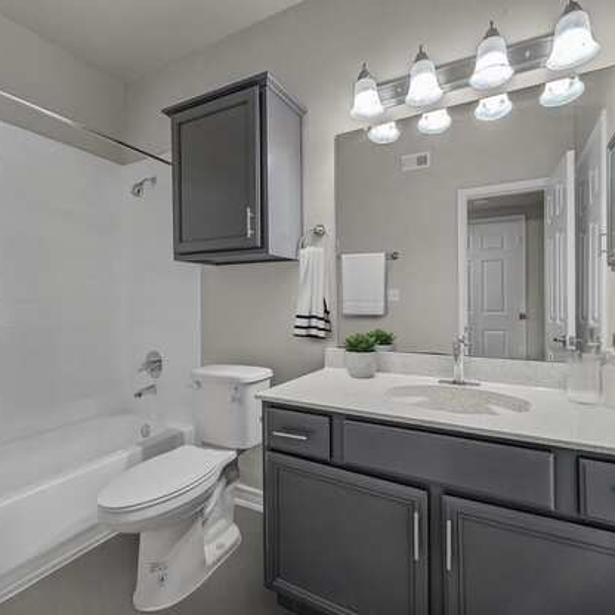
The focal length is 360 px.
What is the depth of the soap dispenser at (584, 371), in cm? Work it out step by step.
Edges: (584, 341), (583, 403)
True span ≈ 20.4 cm
Apparent span = √((584 − 583)² + (403 − 341)²) = 62 px
Depth = focal length × true span ÷ apparent span = 360 × 20.4 ÷ 62 = 118.5 cm
